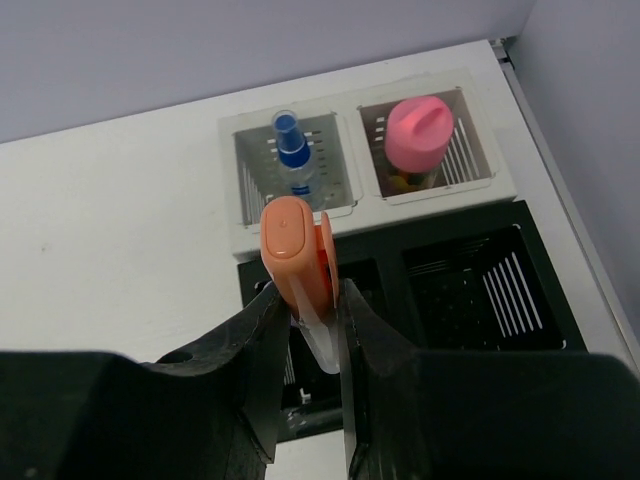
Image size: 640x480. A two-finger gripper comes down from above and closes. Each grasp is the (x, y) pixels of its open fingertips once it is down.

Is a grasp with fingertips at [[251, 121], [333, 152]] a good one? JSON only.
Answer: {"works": true}

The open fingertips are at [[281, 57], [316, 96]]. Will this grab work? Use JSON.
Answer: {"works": false, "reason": "misses"}

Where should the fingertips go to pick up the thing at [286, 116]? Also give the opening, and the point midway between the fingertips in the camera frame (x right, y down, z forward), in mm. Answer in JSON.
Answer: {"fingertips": [[261, 146], [318, 131]], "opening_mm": 40, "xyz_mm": [-26, -67, 267]}

